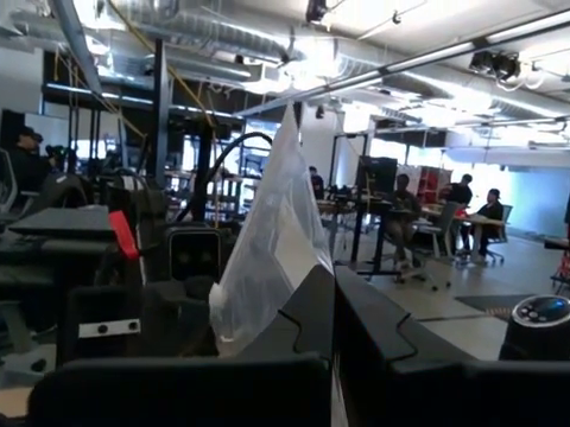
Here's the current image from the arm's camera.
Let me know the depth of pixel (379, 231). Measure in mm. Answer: 4833 millimeters.
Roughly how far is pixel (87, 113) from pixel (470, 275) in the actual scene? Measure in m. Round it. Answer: Roughly 5.42 meters in a straight line.
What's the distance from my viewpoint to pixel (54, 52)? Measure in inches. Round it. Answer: 204 inches, roughly.
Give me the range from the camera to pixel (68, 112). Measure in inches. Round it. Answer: Looks like 200 inches.
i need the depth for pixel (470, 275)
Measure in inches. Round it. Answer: I'd say 196 inches.
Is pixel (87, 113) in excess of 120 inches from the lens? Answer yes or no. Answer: yes
